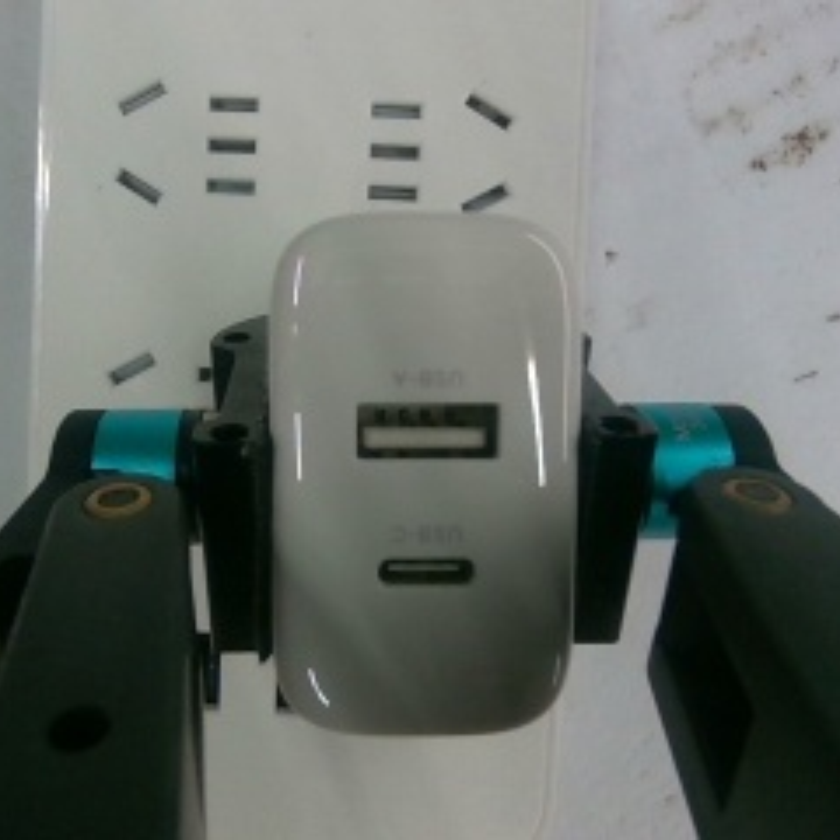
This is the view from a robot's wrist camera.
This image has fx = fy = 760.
If a plate must go to the left of both the strip and the white USB charger in the image, which one must it go beside, the white USB charger or the strip?
1: the strip 2: the white USB charger
1
Which side edge of the image, right or left, would the strip reach if pushed sideways along the longest route out?
1: left 2: right
2
Sorting the strip and the white USB charger by pixel row counted from the top, largest first, which ends up first in the list: the white USB charger or the strip?
1: the strip 2: the white USB charger
2
If a printer prints this photo starting from its top edge, which of the white USB charger or the strip gets printed first?
1: the strip 2: the white USB charger
1
